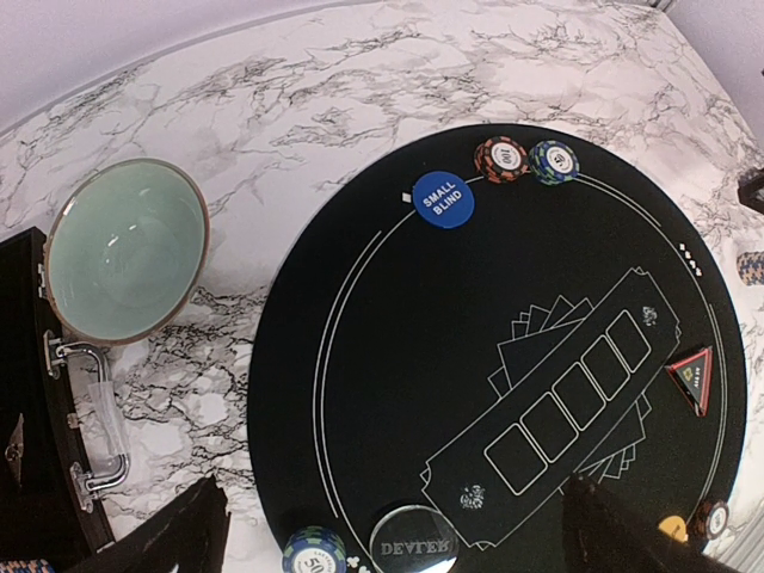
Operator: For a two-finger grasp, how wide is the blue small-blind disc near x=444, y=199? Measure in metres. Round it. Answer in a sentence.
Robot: The real width of the blue small-blind disc near x=444, y=199 is roughly 0.05 metres.
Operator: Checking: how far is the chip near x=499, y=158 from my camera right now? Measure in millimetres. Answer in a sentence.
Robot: The chip near x=499, y=158 appears at a camera distance of 308 millimetres.
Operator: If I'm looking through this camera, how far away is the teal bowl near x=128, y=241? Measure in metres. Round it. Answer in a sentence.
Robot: Relative to the camera, the teal bowl near x=128, y=241 sits at a depth of 0.24 metres.
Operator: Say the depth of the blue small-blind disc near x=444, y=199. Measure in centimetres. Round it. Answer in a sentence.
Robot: Relative to the camera, the blue small-blind disc near x=444, y=199 sits at a depth of 30 centimetres.
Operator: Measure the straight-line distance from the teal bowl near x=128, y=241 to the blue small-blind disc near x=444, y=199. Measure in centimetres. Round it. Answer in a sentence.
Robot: Taking depth into account, the teal bowl near x=128, y=241 and the blue small-blind disc near x=444, y=199 are 23 centimetres apart.
